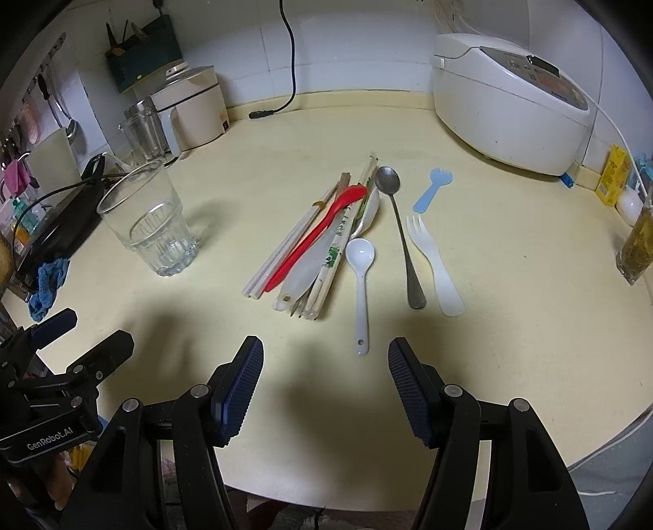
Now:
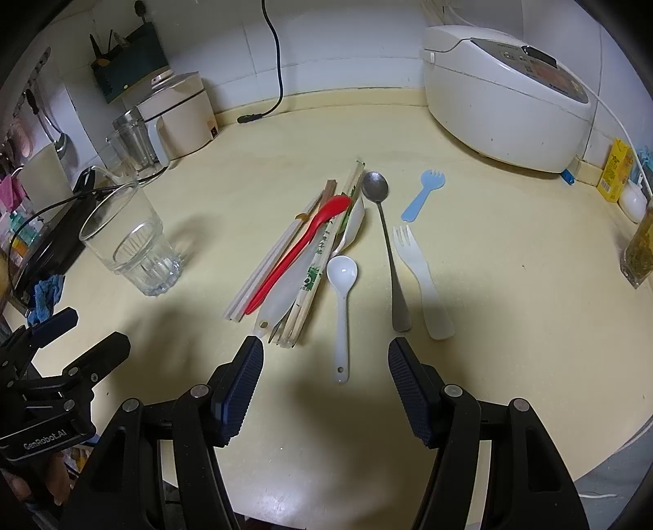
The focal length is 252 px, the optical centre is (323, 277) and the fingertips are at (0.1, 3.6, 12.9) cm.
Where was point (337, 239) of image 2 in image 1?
[355, 224]
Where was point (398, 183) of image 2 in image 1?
[409, 178]
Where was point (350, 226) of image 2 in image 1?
[367, 212]
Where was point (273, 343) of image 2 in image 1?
[295, 316]
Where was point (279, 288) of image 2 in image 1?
[300, 267]
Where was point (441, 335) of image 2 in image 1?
[453, 311]
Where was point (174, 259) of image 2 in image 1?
[189, 240]
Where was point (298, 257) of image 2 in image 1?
[317, 239]
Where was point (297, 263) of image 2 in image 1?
[317, 244]
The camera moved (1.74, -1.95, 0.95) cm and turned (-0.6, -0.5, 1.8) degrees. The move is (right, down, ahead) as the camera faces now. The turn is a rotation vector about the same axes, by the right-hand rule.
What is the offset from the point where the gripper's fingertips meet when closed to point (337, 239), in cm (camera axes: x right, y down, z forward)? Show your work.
Same point in image 1: (355, 224)
Lens distortion: small
Corrected for the turn = (355, 224) rotated by (0.6, 0.5, -1.8) degrees = (356, 220)
Parallax in x = 356 - 337 = 19 px
Pixels from centre = 356 - 323 = 33 px
Depth = (focal length * move right - pixels from centre * move ahead) / parallax = (252 * 1.74 - 33 * 0.95) / 19 = (438.48 - 31.35) / 19 = 407.13 / 19 = 21.4 cm
Right of the camera = (x - centre x) * depth / focal length = (337 - 323) * 21.4 / 252 = 1.2 cm
Down from the camera = (y - centre y) * depth / focal length = (239 - 277) * 21.4 / 252 = -3.2 cm
Offset = (right, down, depth) - fingertips = (1.2, -3.2, 21.4) - (0.1, 3.6, 12.9) = (1.1, -6.8, 8.5) cm
Is that point where the fingertips would close? no
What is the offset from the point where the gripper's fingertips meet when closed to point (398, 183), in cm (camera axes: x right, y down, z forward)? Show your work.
Same point in image 1: (409, 178)
Lens distortion: too large to triangulate
Depth by eye ≈ 27.4 cm
Right of the camera ≈ 9.0 cm
Down from the camera ≈ -11.2 cm
Offset = (right, down, depth) - fingertips = (9.0, -11.2, 27.4) - (0.1, 3.6, 12.9) = (8.9, -14.8, 14.5) cm
Is that point where the fingertips would close? no
